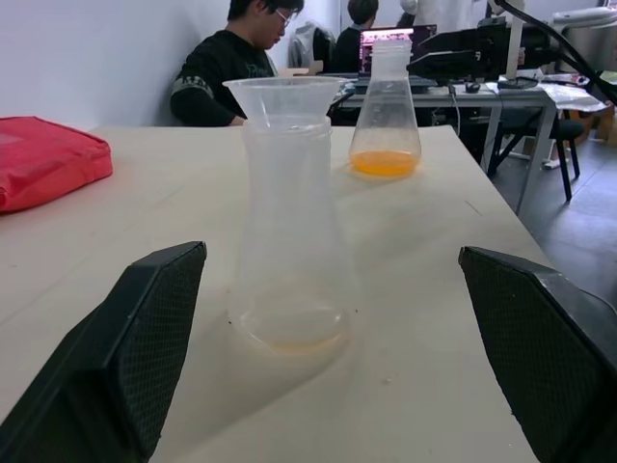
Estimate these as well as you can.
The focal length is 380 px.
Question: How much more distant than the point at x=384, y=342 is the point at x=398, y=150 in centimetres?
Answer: approx. 24.7 cm

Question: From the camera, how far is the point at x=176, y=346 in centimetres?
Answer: approx. 7.9 cm

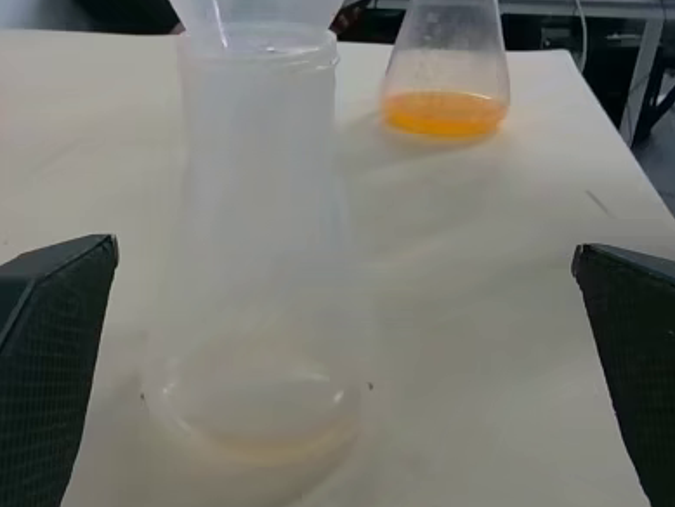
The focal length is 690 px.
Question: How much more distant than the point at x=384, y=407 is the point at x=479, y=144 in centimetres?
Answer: approx. 24.2 cm

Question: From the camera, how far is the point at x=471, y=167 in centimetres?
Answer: approx. 47.0 cm

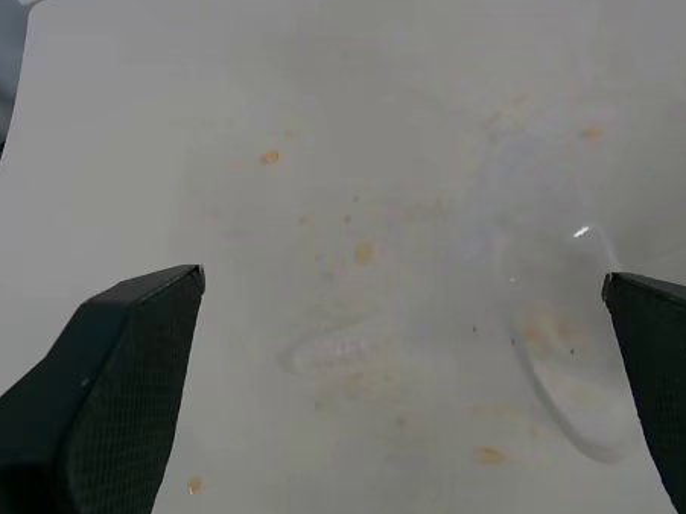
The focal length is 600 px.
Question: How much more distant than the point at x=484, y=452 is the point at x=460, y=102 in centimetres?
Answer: approx. 6.1 cm

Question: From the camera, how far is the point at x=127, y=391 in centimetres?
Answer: approx. 7.0 cm

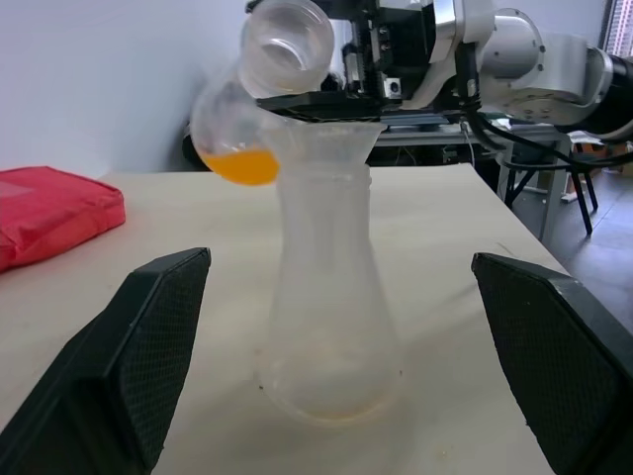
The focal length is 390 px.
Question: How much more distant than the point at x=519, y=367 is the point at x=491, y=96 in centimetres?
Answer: approx. 19.5 cm

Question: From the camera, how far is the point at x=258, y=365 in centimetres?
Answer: approx. 26.7 cm

